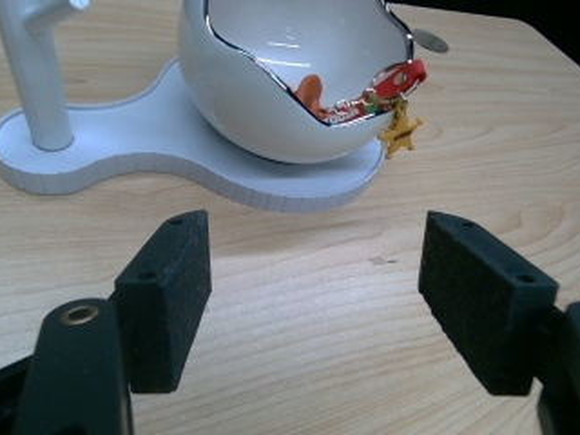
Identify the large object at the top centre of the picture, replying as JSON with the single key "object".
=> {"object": "white bowl"}
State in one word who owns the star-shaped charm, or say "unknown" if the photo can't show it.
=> Unknown
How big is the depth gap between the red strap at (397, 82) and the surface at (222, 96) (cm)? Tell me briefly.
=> Looks like 3.2 cm.
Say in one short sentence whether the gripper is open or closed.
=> The gripper is open.
